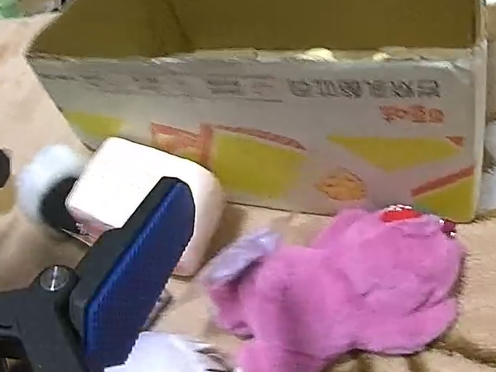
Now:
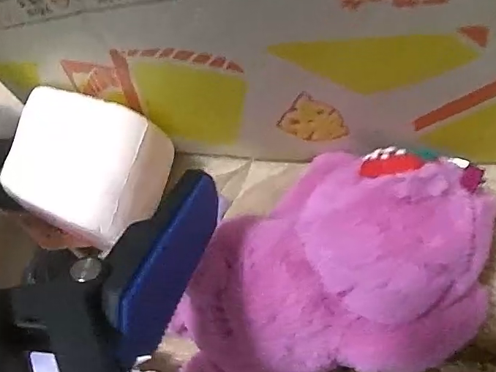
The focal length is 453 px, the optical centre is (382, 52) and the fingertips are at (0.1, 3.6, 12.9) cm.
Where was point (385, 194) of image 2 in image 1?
[397, 231]
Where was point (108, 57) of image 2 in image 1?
[198, 127]
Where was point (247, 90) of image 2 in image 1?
[304, 162]
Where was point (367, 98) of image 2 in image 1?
[385, 173]
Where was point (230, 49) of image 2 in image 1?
[301, 135]
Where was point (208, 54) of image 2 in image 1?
[283, 136]
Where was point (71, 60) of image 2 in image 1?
[161, 124]
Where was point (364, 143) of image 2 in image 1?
[375, 203]
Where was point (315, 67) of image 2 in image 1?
[355, 151]
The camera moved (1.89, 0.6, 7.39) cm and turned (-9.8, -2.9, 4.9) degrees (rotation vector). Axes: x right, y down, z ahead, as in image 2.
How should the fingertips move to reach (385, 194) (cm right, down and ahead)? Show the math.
In image 1: (397, 231)
Lens distortion: too large to triangulate
Depth: about 10.4 cm
Right of the camera = (x - centre x) * depth / focal length = (385 - 382) * 10.4 / 453 = 0.1 cm
Down from the camera = (y - centre y) * depth / focal length = (194 - 52) * 10.4 / 453 = 3.3 cm
From the fingertips = (right, down, depth) - fingertips = (0.1, 3.3, 10.4) - (0.1, 3.6, 12.9) = (0.0, -0.3, -2.5) cm
Is that point where the fingertips would close? yes
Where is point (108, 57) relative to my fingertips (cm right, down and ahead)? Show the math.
In image 1: (198, 127)
Lens distortion: too large to triangulate
Depth: about 13.5 cm
Right of the camera: about -9.4 cm
Down from the camera: about 0.2 cm
From the fingertips = (right, down, depth) - fingertips = (-9.4, 0.2, 13.5) - (0.1, 3.6, 12.9) = (-9.5, -3.4, 0.6) cm
Is that point where the fingertips would close? no
